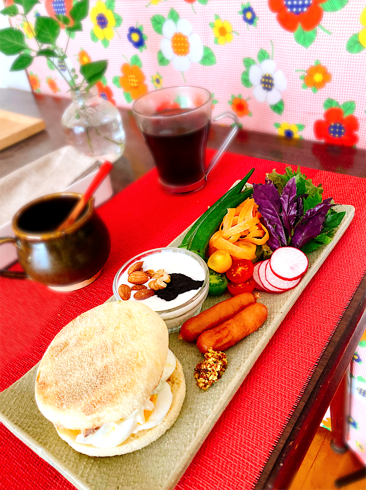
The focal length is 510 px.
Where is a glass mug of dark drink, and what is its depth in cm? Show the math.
Location: (180, 135)
Endpoints: (170, 88), (190, 191)
Size in pixels = √((190 − 170)² + (191 − 88)²) = 105 px
Physical size ≈ 10.9 cm
Distance = focal length × physical size ÷ size in pixels = 510 × 10.9 ÷ 105 = 52.9 cm
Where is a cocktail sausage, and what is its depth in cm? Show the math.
Location: (214, 316)
Endpoints: (178, 337), (253, 294)
Size in pixels = √((253 − 178)² + (337 − 294)²) = 86 px
Physical size ≈ 6.4 cm
Distance = focal length × physical size ÷ size in pixels = 510 × 6.4 ÷ 86 = 38.0 cm
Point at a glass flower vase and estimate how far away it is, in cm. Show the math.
Location: (94, 126)
Endpoints: (71, 90), (115, 159)
Size in pixels = √((115 − 71)² + (159 − 90)²) = 82 px
Physical size ≈ 9.2 cm
Distance = focal length × physical size ÷ size in pixels = 510 × 9.2 ÷ 82 = 57.2 cm
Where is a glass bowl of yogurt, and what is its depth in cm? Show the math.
Location: (170, 266)
Endpoints: (126, 262), (204, 300)
Size in pixels = √((204 − 126)² + (300 − 262)²) = 87 px
Physical size ≈ 6.8 cm
Distance = focal length × physical size ÷ size in pixels = 510 × 6.8 ÷ 87 = 39.9 cm
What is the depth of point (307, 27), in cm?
53.0
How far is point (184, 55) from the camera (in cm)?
66.4
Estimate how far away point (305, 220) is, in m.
0.421
